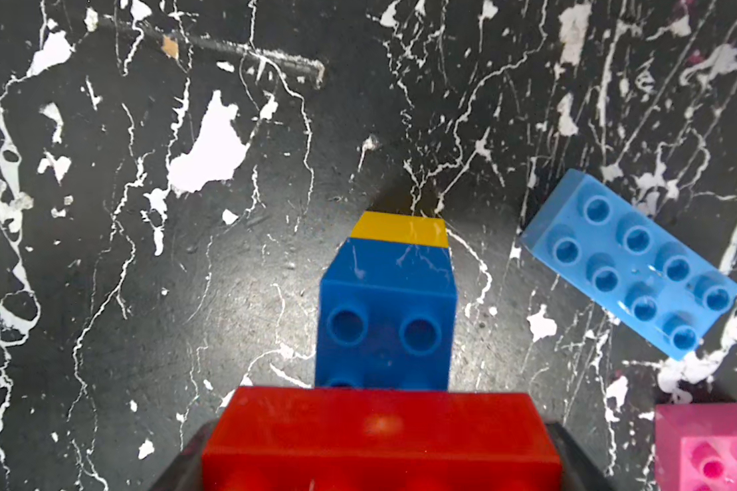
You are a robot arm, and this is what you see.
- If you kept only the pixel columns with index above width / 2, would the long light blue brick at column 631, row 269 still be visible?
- yes
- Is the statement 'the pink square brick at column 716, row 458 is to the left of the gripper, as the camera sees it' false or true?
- false
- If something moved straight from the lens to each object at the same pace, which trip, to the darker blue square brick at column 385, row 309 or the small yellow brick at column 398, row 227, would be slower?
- the small yellow brick
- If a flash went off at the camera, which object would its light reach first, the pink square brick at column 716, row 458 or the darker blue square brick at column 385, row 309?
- the darker blue square brick
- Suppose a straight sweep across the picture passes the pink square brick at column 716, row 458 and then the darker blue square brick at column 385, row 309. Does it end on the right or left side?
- left
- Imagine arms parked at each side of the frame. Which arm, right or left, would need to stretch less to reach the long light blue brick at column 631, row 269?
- right
